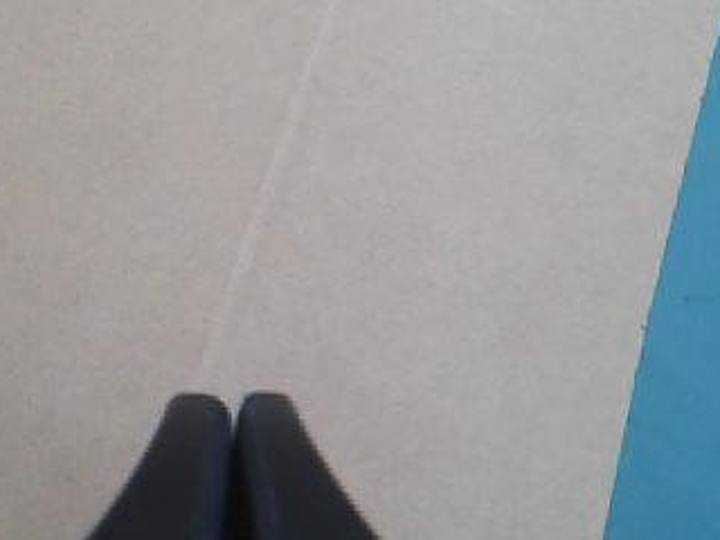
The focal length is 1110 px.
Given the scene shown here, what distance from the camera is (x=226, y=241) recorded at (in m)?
0.28

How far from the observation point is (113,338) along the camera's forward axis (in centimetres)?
26.7

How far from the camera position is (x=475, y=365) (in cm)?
28.2

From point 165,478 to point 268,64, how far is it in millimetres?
204

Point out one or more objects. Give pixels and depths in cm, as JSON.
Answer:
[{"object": "board", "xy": [66, 32], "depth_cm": 28.1}]

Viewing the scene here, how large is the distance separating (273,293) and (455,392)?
50 mm

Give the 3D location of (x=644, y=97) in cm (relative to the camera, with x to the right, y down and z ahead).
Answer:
(7.5, -4.6, 30.6)

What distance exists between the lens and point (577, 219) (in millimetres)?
295

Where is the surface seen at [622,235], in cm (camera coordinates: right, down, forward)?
(6.6, -0.9, 29.6)

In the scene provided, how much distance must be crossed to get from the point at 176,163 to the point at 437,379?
0.08 m

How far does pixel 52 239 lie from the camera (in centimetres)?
26.9

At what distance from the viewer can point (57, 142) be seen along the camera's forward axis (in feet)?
0.90

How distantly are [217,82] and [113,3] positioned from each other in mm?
35

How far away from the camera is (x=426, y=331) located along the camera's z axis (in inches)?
11.08

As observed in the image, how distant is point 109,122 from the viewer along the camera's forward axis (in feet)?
0.91
